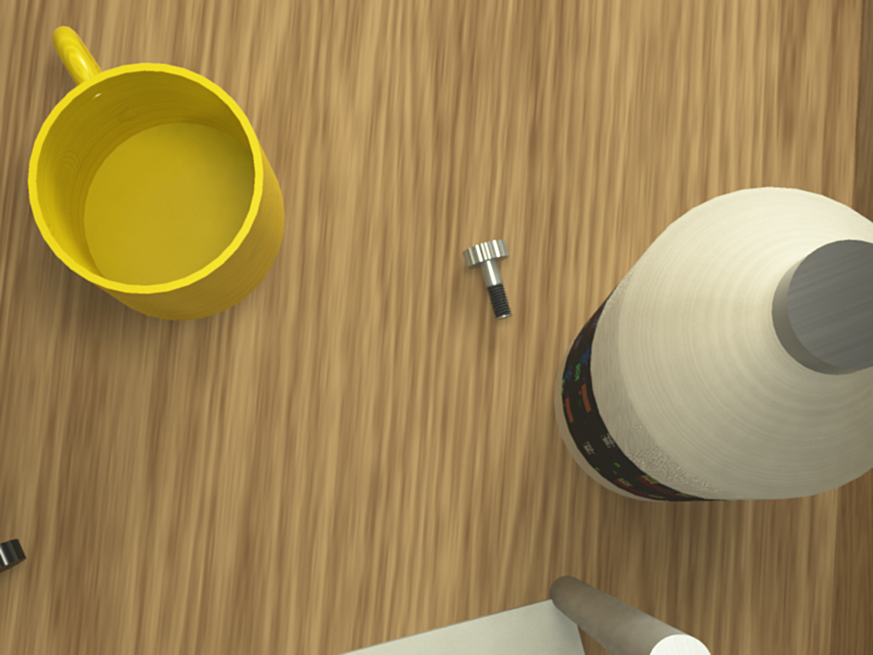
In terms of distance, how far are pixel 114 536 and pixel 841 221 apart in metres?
0.364

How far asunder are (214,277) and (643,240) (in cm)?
19.3

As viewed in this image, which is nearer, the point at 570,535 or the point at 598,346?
the point at 598,346

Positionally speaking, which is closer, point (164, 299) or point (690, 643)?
point (690, 643)

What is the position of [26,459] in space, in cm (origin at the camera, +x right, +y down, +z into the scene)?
(-17.7, 5.7, 65.2)

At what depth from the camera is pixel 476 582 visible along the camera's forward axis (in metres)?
0.646

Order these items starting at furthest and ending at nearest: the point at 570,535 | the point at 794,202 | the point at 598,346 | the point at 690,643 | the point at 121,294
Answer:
the point at 570,535, the point at 121,294, the point at 598,346, the point at 794,202, the point at 690,643

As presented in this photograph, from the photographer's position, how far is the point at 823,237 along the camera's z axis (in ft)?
1.270

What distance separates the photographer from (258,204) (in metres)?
0.580

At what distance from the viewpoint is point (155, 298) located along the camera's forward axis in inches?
23.17

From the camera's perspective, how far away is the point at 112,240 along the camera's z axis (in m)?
0.659

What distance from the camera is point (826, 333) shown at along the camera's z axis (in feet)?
1.134

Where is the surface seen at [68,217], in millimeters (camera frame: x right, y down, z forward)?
(-153, -46, 630)

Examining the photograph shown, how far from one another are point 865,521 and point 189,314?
90.8cm

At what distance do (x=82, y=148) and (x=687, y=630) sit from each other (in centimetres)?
32.6

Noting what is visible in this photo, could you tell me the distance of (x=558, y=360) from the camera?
657 millimetres

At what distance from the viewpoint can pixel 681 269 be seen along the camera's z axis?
0.407 metres
